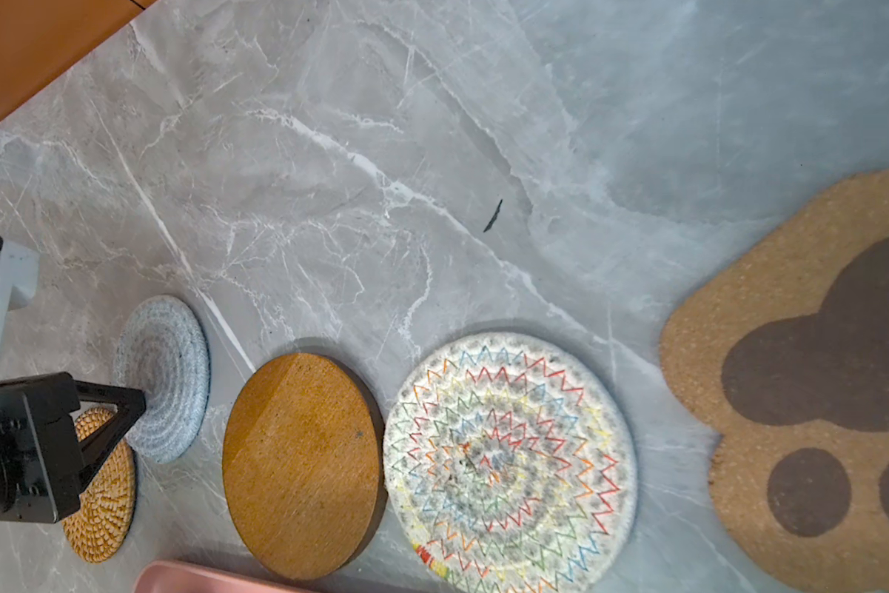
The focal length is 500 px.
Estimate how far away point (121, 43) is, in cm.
41.9
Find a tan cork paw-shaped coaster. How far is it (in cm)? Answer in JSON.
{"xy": [885, 355], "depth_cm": 14.5}
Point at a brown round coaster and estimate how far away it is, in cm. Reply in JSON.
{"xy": [303, 478], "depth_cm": 25.6}
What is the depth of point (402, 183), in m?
0.251
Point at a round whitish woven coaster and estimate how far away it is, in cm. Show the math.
Pixel: (510, 460)
Edge pixels: (394, 405), (627, 535)
Size in pixels = sqrt((627 - 394)^2 + (535 - 405)^2) = 267 px
Real size: about 10.4 cm
Depth = focal length * real size / size in pixels = 500 * 10.4 / 267 = 19.5 cm
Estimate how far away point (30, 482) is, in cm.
24.8
